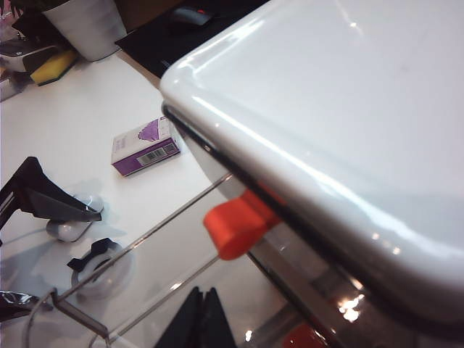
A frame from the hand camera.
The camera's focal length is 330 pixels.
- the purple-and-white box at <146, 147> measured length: 7.5cm.
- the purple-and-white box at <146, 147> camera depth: 36.7cm.
